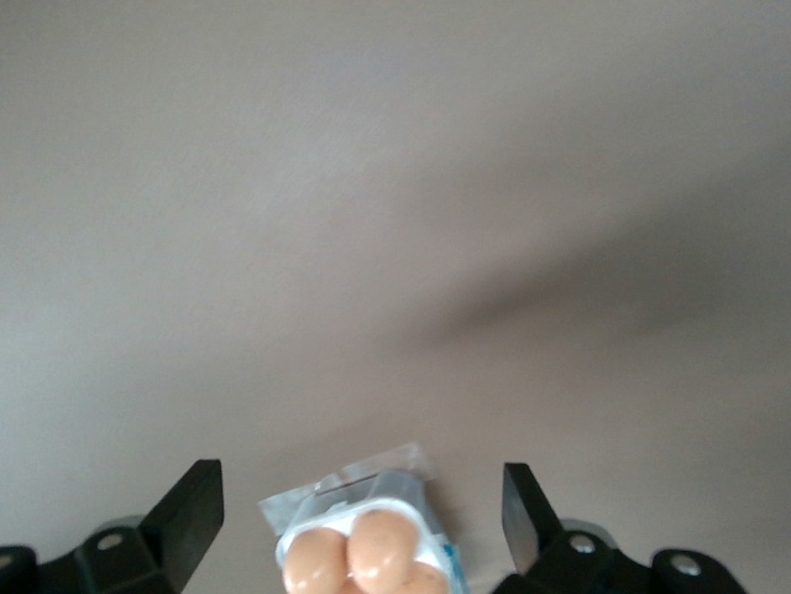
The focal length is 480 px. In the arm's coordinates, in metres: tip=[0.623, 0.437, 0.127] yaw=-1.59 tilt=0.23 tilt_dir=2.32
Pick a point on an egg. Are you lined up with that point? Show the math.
Egg: at (314, 568)
Going straight down, the gripper lands at: (414, 338)
Error right in the picture ≈ -0.054 m
Error up in the picture ≈ -0.132 m
Picture right, in the arm's axes = (cos(yaw), sin(yaw)) = (cos(-1.59), sin(-1.59)) = (-0.019, -1.000)
Picture up, in the arm's axes = (-sin(yaw), cos(yaw)) = (1.000, -0.019)
Move = error right × picture right + error up × picture up = -0.054 × (-0.019, -1.000) + (-0.132) × (1.000, -0.019) = (-0.131, 0.057) m
Target = tip + move = (0.623, 0.437) + (-0.131, 0.057) = (0.492, 0.494) m
Distance to move = √((-0.131)² + 0.057²) = 0.143 m
Lined up (within 0.02 m)? 0.143 ≥ 0.02, so no
